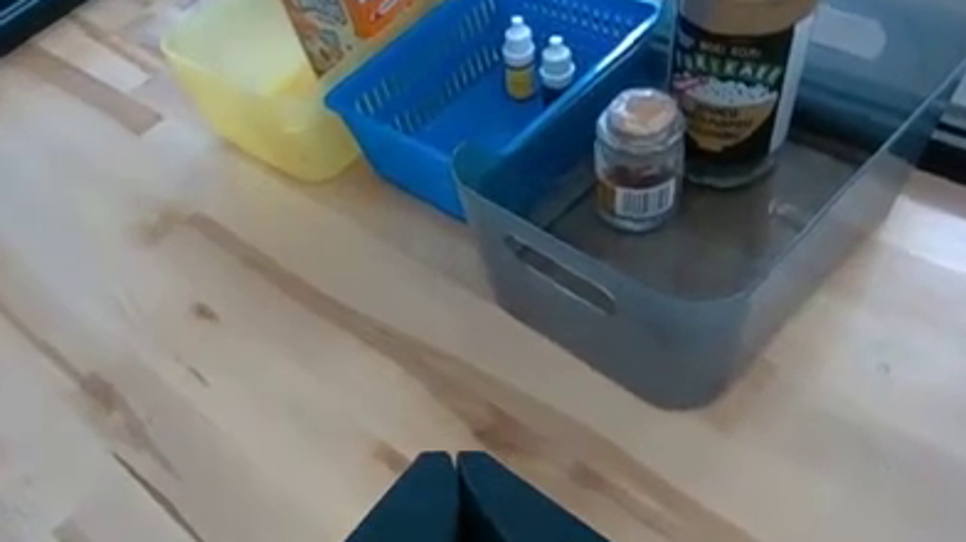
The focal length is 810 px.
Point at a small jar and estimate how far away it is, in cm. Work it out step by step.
Pixel: (637, 156)
Edge pixels: (638, 89), (638, 232)
Apparent size = 232 − 89 = 143 px
Real size ≈ 6.6 cm
Depth = focal length × real size / apparent size = 810 × 6.6 / 143 = 37.4 cm
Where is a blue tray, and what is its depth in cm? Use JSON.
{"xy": [489, 72], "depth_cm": 49.4}
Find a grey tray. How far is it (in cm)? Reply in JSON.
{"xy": [767, 193], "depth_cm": 39.8}
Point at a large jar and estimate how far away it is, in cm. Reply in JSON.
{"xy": [747, 43], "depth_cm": 33.5}
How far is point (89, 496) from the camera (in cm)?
37.8
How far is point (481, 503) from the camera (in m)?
0.088
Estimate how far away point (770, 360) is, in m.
0.345
